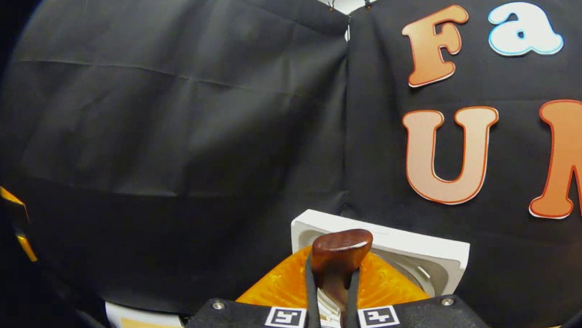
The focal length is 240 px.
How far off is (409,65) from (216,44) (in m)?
0.695

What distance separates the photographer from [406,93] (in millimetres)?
654

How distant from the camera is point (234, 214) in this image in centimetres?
81.4

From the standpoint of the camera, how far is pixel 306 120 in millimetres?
891

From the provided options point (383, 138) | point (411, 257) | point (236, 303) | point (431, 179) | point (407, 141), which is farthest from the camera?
point (383, 138)

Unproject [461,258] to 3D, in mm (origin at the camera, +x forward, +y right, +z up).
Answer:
(154, 154, -108)

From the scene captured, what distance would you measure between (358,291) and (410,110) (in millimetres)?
704

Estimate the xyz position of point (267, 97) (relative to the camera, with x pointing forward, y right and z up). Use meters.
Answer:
(0.806, -0.091, 0.271)

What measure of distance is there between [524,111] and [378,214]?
1.967 ft

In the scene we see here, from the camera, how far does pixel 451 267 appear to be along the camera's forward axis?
158 mm

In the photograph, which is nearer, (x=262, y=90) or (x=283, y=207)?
(x=262, y=90)

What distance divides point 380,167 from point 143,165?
0.797m

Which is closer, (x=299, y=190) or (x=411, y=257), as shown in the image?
(x=411, y=257)

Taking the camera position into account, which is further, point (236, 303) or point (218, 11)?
point (218, 11)

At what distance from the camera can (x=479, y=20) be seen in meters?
0.367

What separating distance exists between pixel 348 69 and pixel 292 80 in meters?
0.294

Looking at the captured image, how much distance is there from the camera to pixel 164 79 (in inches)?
24.46

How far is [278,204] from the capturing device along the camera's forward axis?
89.9cm

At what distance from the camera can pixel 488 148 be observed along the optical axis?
1.341ft

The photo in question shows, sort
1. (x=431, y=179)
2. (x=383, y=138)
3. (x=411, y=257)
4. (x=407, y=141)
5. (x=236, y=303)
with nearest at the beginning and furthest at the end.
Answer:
(x=236, y=303) → (x=411, y=257) → (x=431, y=179) → (x=407, y=141) → (x=383, y=138)

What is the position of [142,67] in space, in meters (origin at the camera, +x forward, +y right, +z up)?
(0.566, -0.506, 0.329)

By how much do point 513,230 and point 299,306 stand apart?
23.01 inches

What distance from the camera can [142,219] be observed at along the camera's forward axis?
0.642m
